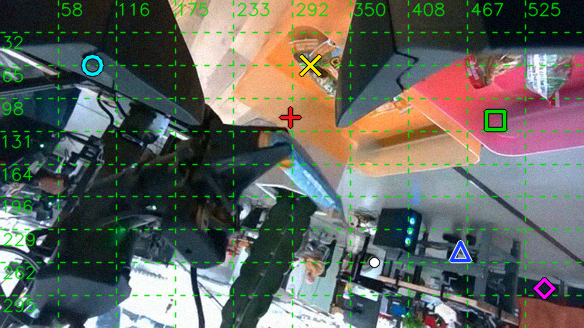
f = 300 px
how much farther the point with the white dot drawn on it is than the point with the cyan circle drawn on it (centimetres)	426.0
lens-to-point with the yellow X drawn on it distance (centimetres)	34.6
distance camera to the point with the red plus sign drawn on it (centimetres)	42.8
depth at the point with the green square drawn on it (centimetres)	30.7
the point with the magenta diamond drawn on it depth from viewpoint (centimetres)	356.9
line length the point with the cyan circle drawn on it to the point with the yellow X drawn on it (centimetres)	30.5
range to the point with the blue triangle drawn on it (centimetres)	331.4
